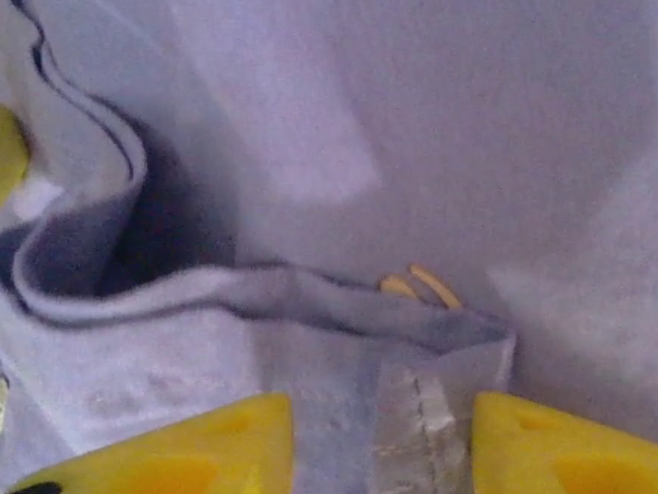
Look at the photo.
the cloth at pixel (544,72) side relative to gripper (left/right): Right.
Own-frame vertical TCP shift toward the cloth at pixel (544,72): Up.
